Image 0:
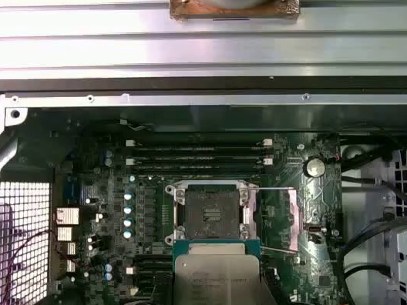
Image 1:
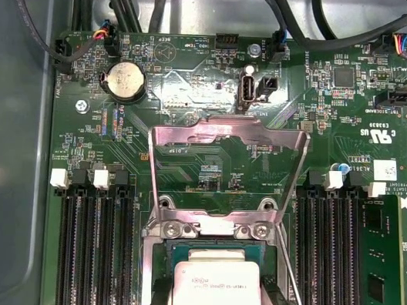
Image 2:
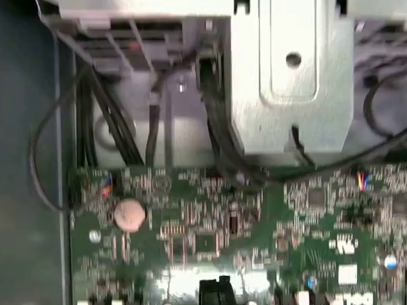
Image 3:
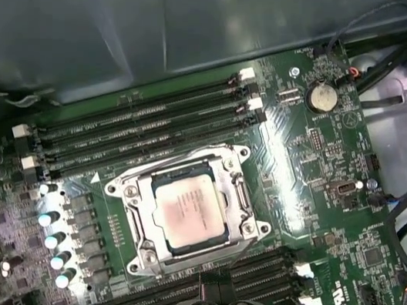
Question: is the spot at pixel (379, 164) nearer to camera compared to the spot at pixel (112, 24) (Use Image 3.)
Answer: nope

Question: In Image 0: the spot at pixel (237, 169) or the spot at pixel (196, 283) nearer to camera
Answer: the spot at pixel (196, 283)

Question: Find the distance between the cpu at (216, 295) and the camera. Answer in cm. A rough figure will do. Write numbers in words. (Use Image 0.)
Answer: fifteen centimetres

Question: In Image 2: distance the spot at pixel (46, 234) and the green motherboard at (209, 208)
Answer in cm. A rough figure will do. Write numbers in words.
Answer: ten centimetres

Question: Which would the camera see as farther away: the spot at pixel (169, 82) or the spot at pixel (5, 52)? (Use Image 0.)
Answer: the spot at pixel (5, 52)

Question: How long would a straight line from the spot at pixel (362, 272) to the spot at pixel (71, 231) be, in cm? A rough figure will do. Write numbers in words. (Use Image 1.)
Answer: fifteen centimetres

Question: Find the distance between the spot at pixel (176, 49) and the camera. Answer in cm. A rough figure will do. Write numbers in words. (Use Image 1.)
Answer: seventeen centimetres

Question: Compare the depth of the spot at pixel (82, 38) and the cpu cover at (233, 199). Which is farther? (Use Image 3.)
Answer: the cpu cover at (233, 199)

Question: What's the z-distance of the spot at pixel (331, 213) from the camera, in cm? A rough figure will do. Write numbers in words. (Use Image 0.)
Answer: thirty-three centimetres

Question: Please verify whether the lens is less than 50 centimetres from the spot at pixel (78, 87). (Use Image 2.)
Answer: yep

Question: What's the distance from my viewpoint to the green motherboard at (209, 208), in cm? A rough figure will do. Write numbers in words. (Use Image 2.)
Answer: twenty centimetres

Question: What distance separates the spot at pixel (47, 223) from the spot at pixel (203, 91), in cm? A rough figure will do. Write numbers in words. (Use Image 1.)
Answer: eleven centimetres

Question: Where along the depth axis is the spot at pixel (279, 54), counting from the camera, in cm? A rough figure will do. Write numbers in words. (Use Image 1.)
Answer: seventeen centimetres

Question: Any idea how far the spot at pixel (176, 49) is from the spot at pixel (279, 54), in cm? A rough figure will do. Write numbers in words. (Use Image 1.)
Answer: six centimetres

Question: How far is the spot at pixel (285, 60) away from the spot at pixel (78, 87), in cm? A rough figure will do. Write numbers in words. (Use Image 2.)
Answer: fifteen centimetres

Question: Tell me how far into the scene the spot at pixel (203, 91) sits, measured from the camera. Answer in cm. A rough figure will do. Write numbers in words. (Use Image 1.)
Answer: seventeen centimetres

